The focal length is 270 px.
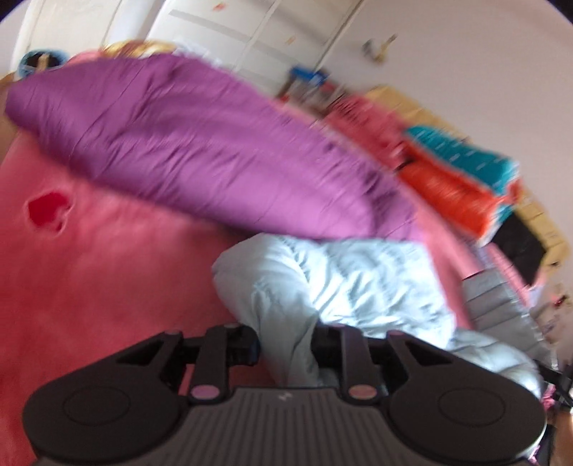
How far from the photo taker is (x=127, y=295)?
14.3 centimetres

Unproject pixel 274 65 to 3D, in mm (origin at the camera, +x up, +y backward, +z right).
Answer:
(1665, -1971, -83)

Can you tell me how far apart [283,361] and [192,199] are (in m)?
0.136

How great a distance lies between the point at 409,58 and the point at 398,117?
882 mm

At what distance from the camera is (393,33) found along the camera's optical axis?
158.5cm

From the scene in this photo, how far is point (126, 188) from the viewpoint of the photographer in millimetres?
173

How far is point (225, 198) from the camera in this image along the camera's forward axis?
0.194m

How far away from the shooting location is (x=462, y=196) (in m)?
1.035

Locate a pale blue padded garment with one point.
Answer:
(358,280)

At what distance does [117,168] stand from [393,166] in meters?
1.424

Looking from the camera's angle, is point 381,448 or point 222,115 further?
point 222,115

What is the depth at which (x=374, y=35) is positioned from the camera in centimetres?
170.0

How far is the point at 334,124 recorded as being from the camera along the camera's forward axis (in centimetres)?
154.7

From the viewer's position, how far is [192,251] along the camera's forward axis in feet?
0.658

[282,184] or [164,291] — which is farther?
[282,184]

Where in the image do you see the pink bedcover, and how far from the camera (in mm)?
[89, 280], 133 mm

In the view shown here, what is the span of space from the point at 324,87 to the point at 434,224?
169.0 cm

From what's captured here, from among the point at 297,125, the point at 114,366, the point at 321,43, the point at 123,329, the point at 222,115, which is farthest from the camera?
the point at 321,43

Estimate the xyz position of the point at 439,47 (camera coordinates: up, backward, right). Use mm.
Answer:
(1615, -1366, 1225)

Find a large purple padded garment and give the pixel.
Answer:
[186, 143]
